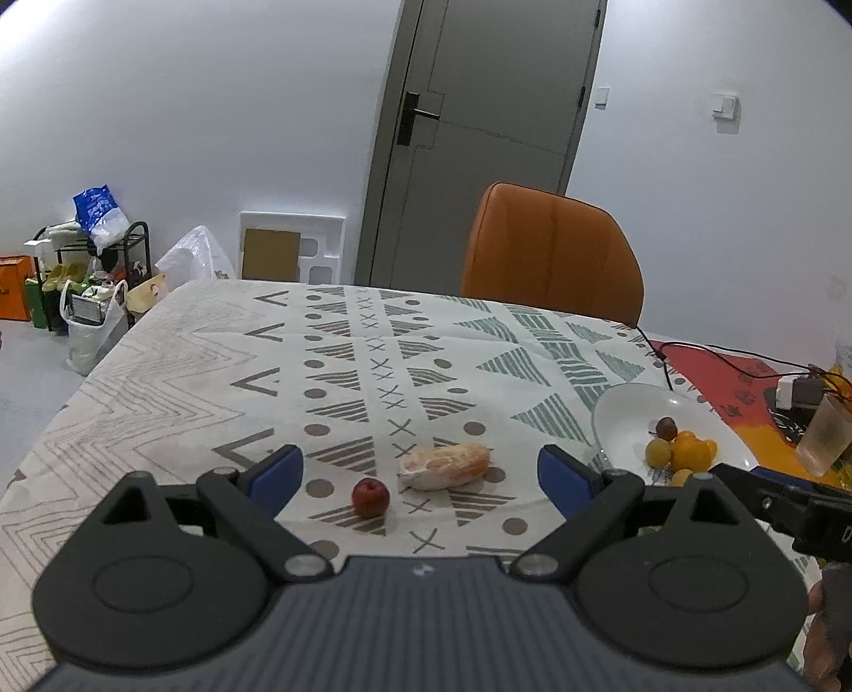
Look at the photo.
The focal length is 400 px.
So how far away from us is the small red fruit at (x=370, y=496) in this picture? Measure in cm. 22.5 cm
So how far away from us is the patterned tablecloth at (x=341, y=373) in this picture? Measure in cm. 34.7 cm
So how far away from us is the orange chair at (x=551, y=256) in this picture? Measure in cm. 81.8 cm
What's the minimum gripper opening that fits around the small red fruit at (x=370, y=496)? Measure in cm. 2.4 cm
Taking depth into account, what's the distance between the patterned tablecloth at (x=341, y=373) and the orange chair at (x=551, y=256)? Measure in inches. 25.0 in
